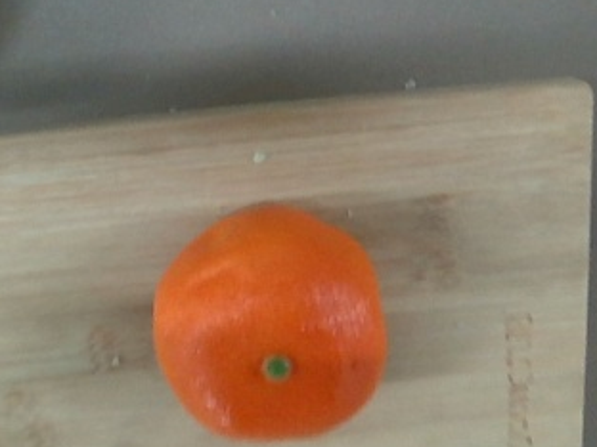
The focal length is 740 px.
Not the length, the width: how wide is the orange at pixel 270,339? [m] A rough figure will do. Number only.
0.07
